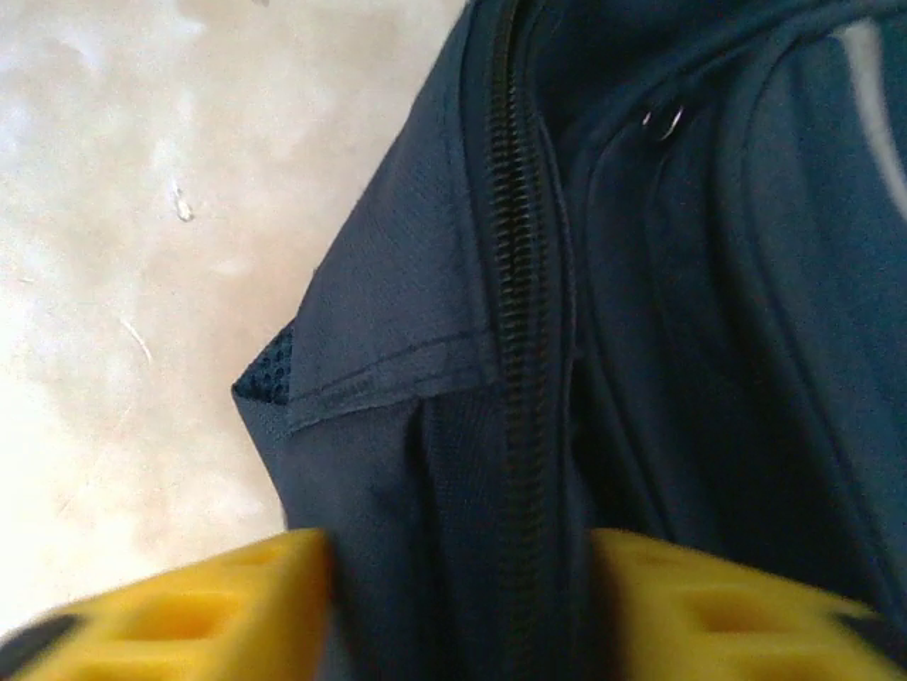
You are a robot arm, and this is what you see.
Query: up or down, end-effector frame, gripper line to the zipper track @ [517, 256], how far
Answer in centimeters. No need to be exact.
Result: up by 5 centimeters
